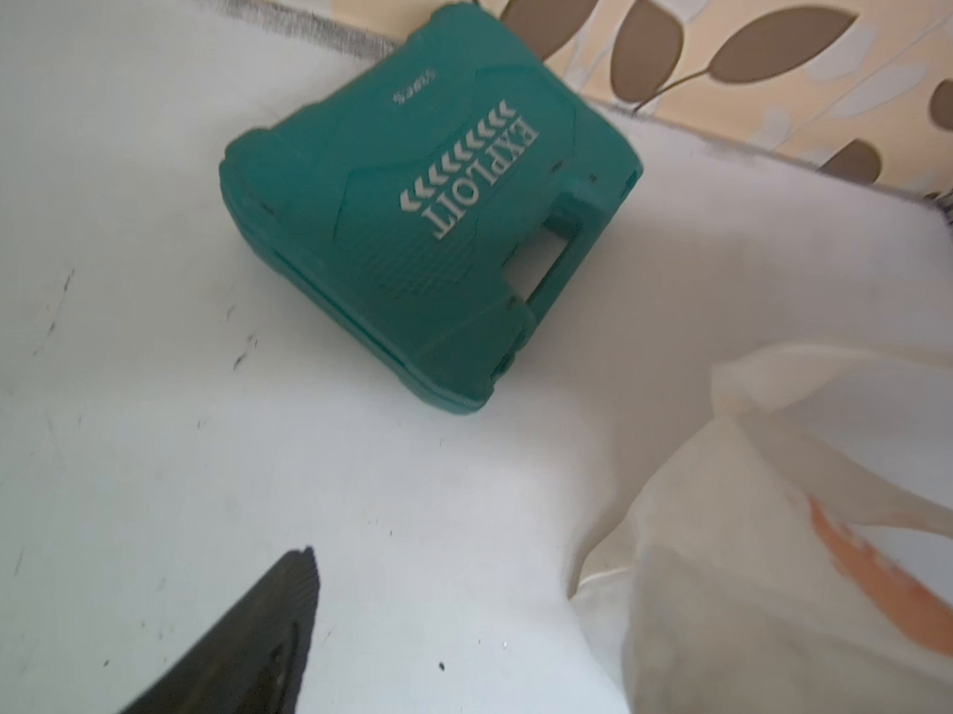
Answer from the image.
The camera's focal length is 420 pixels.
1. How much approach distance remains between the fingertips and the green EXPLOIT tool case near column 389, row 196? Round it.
0.19m
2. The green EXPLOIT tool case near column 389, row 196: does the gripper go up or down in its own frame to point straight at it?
up
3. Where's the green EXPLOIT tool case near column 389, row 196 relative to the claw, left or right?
left
